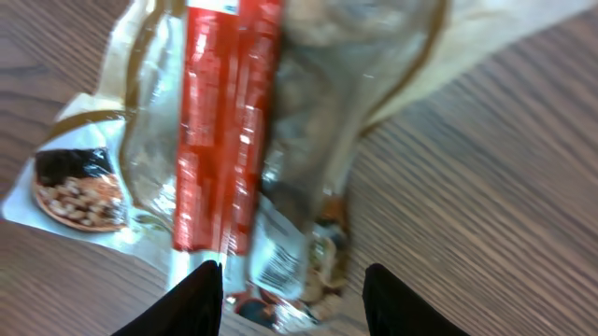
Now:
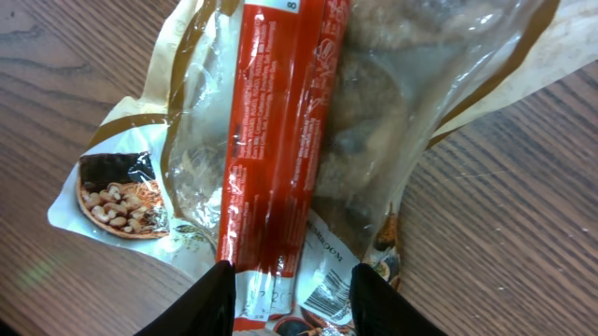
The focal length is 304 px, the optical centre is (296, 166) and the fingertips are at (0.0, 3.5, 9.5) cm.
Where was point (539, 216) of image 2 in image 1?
[459, 190]
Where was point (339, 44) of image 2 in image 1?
[276, 42]
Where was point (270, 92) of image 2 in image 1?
[216, 85]
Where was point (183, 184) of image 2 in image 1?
[140, 175]
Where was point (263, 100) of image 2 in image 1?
[209, 92]
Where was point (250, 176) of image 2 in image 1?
[201, 162]
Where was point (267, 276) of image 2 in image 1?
[222, 255]
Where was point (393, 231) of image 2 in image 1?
[337, 211]
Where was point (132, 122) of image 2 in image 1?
[88, 119]
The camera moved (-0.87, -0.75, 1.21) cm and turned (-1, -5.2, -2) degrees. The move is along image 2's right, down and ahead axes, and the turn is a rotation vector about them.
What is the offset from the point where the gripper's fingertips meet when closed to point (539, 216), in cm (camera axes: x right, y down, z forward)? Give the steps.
Same point in image 1: (459, 190)
Lens distortion: small
Without the rotation = (459, 190) rotated by (1, 5.2, 2) degrees = (495, 192)
Shift in x = 495 - 539 = -44 px
Pixels from centre = 495 - 296 = 199 px
Depth = (focal length × move right - pixels from centre × move ahead) / shift = (304 × (-0.87) - 199 × 1.21) / (-44) = (-264.48 - 240.79) / (-44) = -505.27 / (-44) = 11.5 cm
Right of the camera = (x - centre x) × depth / focal length = (539 - 296) × 11.5 / 304 = 9.2 cm
Down from the camera = (y - centre y) × depth / focal length = (216 - 166) × 11.5 / 304 = 1.9 cm
Offset = (right, down, depth) - fingertips = (9.2, 1.9, 11.5) - (0.0, 3.5, 9.5) = (9.2, -1.6, 2.0) cm
Between the fingers? no
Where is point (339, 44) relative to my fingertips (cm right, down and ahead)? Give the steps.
Same point in image 1: (276, 42)
Lens distortion: small
Without the rotation = (276, 42) rotated by (1, 5.2, 2) degrees = (308, 36)
Shift in x = 308 - 339 = -31 px
Pixels from centre = 308 - 296 = 12 px
Depth = (focal length × move right - pixels from centre × move ahead) / shift = (304 × (-0.87) - 12 × 1.21) / (-31) = (-264.48 - 14.52) / (-31) = -279 / (-31) = 9.0 cm
Right of the camera = (x - centre x) × depth / focal length = (339 - 296) × 9.0 / 304 = 1.3 cm
Down from the camera = (y - centre y) × depth / focal length = (44 - 166) × 9.0 / 304 = -3.6 cm
Offset = (right, down, depth) - fingertips = (1.3, -3.6, 9.0) - (0.0, 3.5, 9.5) = (1.3, -7.1, -0.5) cm
Between the fingers? no
